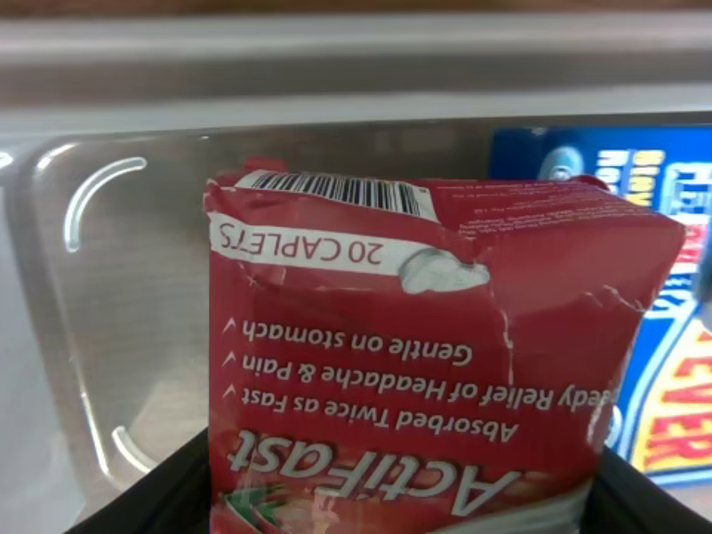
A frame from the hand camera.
1. What's nearer the camera in this picture, pixel column 585, row 88 or pixel column 135, row 473?
Pixel column 585, row 88
2. Verify: pixel column 152, row 309 has smaller depth from the camera than the blue box at column 686, row 341. (Y/N)
N
3. What's the z-distance of pixel column 399, row 352 from the camera?
6.3 centimetres
4. Compare the depth of pixel column 229, row 232 and pixel column 36, row 453; which is closer to the camera?
Pixel column 229, row 232
5. Is pixel column 64, row 316 less than 20 centimetres from the camera? (Y/N)
Y
6. How far is the blue box at column 686, row 341 from pixel column 36, row 453?
17.9 centimetres
